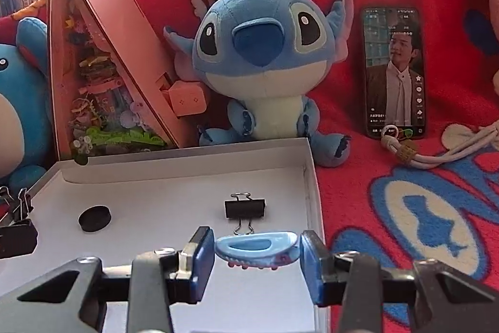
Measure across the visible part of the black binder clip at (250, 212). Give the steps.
Actual size ≈ 3.5 cm
Endpoints: (225, 214), (264, 211)
Apparent size = sqrt((264 - 225)^2 + (214 - 211)^2) = 39 px
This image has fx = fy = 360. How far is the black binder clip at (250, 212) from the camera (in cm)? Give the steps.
Distance = focal length * actual size / apparent size = 360 * 3.5 / 39 = 32.3 cm
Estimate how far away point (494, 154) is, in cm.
32.7
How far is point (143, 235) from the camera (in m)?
0.307
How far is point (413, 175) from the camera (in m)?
0.331
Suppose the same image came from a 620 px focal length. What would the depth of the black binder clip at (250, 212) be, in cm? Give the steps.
Distance = focal length * actual size / apparent size = 620 * 3.5 / 39 = 55.6 cm
